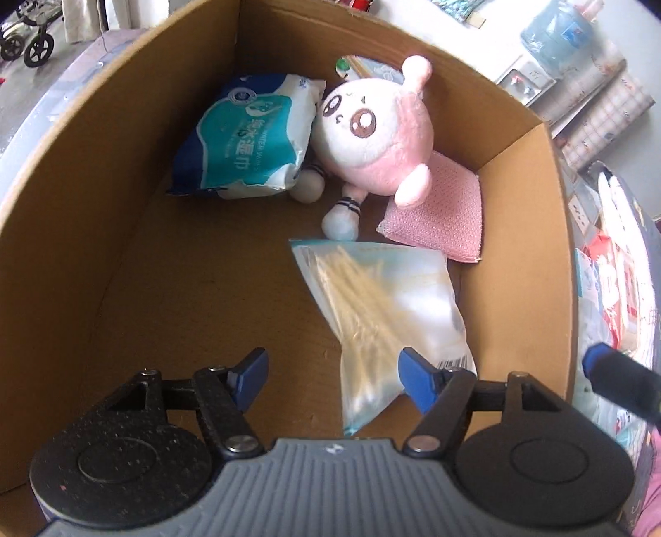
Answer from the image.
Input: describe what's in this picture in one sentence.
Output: a black and grey gripper with blue tips is held over a cardboard box containing a pink plush toy, a blue and white packet, a pink textured item and a clear zip bag of thin pale sticks.
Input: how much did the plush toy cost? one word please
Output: unknown
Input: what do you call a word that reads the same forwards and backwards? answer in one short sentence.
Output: it's called a palindrome.
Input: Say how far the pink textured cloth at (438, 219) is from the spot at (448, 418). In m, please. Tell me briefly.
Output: Just about 0.192m.
